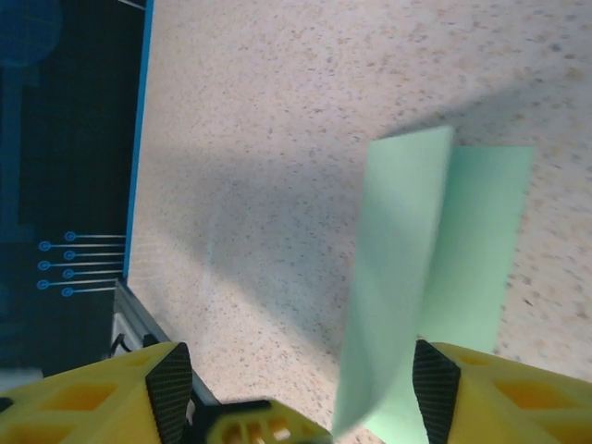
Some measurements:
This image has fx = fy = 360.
nearer the camera? point (545, 326) or point (197, 61)
point (545, 326)

Okay, point (276, 93) versus point (203, 71): which one's closer to the camera?
point (276, 93)

If you measured straight from point (380, 55) to point (197, 61) with a ruler, what would you get in centimetres?
30.4

Work out how far point (380, 55) is from the camera's viewpoint. Answer in centimetres.
24.2

Check: point (217, 265) nearer than 67 cm to camera? Yes or no?
Yes

Please report the distance between the lens and point (251, 221). Answer in centimetres.
35.7

